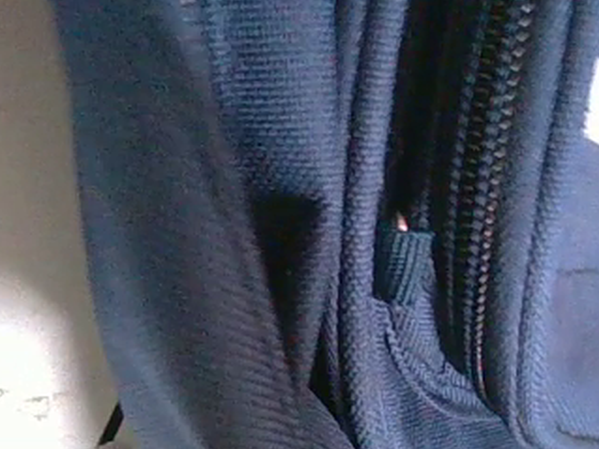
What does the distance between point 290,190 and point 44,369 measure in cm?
6.4

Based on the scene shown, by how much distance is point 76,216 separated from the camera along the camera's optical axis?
124 millimetres

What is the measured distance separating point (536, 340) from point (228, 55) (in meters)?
0.060

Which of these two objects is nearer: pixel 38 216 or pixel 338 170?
pixel 338 170

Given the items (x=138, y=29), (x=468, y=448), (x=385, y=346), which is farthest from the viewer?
(x=468, y=448)

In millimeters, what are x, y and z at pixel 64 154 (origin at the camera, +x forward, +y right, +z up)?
(120, -38, 11)

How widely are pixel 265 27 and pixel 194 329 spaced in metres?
0.033

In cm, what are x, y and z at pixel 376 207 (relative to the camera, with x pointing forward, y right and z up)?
(9.4, 1.0, 0.2)

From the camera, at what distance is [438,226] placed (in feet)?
0.331

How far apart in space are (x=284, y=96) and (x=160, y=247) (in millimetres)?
21

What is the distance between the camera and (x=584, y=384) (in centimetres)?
12.7

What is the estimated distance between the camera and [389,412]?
10.0 centimetres

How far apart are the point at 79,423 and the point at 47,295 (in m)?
0.027

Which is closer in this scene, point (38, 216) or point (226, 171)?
point (226, 171)

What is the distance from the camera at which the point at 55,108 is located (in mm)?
117

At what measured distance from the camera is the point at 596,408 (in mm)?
132

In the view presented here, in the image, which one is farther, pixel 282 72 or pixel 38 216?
pixel 38 216

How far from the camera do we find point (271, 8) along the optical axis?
7.9 centimetres

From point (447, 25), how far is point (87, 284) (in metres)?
0.074

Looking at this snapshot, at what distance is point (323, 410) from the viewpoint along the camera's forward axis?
3.69 inches

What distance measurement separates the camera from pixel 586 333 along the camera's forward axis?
0.410ft

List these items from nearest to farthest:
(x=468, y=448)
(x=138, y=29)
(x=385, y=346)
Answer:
(x=138, y=29)
(x=385, y=346)
(x=468, y=448)

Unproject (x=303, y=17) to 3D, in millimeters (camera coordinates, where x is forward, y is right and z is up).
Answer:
(80, 0, 22)
